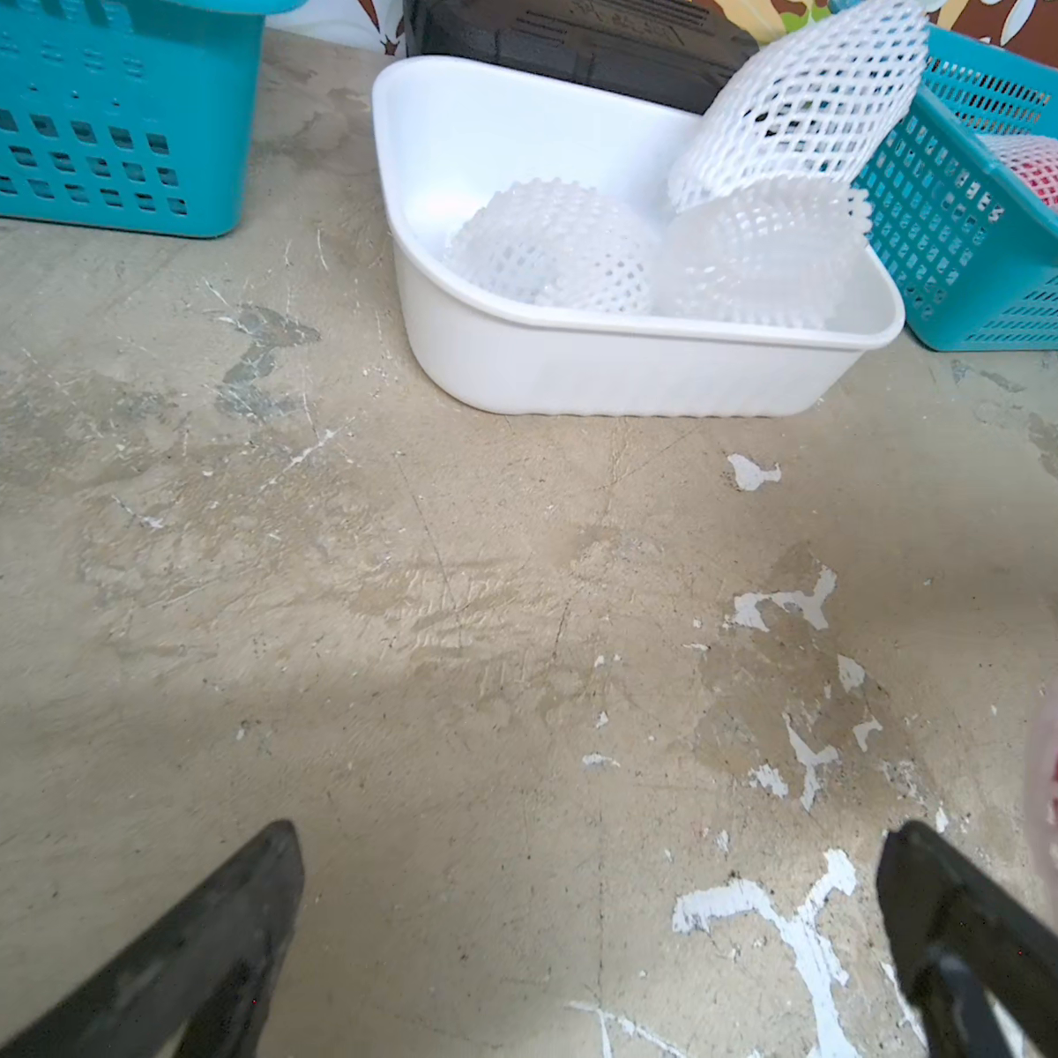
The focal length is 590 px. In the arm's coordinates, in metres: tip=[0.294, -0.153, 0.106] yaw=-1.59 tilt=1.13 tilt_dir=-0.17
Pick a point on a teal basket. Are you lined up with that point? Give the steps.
Teal basket: pixel (1009, 280)
Spot straight below the gripper: (490, 916)
Offset right in the picture ≈ 0.262 m
Offset up in the picture ≈ 0.300 m
Picture right, in the arm's axes = (cos(yaw), sin(yaw)) = (cos(-1.59), sin(-1.59)) = (-0.019, -1.000)
Picture up, in the arm's axes = (-sin(yaw), cos(yaw)) = (1.000, -0.019)
Move = offset right × picture right + offset up × picture up = 0.262 × (-0.019, -1.000) + 0.300 × (1.000, -0.019) = (0.295, -0.268) m
Target = tip + move = (0.294, -0.153) + (0.295, -0.268) = (0.589, -0.421) m
Length of the move = √(0.295² + (-0.268)²) = 0.399 m
Lined up (within 0.02 m)? 0.399 ≥ 0.02, so no
